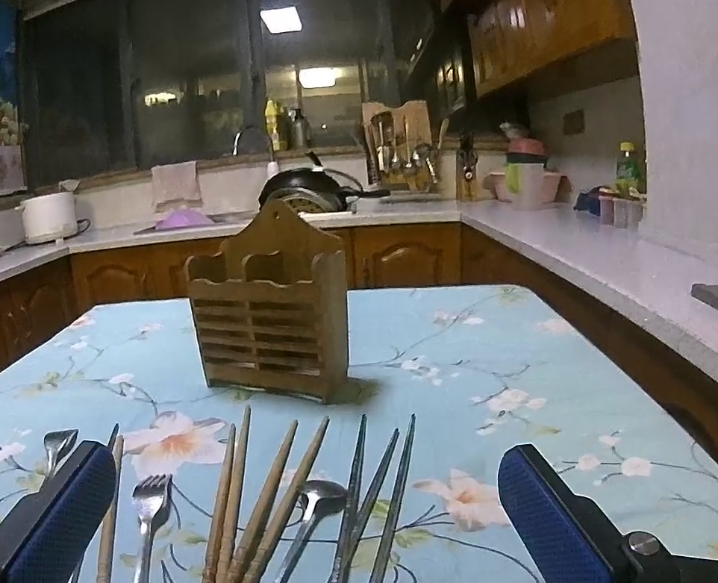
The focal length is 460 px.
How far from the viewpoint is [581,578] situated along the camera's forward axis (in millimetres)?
66

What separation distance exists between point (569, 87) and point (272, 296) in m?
1.640

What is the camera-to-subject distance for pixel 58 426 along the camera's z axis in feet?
1.225

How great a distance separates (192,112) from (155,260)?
952 mm

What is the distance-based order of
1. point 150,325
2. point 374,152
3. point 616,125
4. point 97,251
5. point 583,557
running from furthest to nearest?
1. point 374,152
2. point 97,251
3. point 616,125
4. point 150,325
5. point 583,557

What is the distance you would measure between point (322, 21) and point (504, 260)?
160.4 centimetres

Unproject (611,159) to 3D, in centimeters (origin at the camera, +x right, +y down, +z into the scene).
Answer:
(88.9, -46.0, 138.4)

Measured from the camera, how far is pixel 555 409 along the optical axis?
1.256 feet

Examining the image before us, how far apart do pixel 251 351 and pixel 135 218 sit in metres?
1.882

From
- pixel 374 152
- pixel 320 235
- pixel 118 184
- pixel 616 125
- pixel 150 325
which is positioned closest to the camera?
pixel 320 235

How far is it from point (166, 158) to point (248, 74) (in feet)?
1.923

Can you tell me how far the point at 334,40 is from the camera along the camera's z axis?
1981mm

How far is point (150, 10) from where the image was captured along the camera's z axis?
6.224 ft

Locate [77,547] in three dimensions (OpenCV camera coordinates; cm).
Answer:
(-5.7, 5.4, 7.2)

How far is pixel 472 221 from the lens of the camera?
1336 mm

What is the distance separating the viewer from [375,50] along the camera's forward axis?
1996mm

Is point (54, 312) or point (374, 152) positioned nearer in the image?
point (54, 312)

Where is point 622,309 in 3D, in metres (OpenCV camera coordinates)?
(0.345, 0.019, 0.528)

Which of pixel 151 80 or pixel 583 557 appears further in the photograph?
pixel 151 80

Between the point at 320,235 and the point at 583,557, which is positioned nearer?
the point at 583,557

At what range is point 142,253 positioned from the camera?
149.3 cm

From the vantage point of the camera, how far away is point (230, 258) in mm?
489

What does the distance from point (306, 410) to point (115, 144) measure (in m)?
2.220
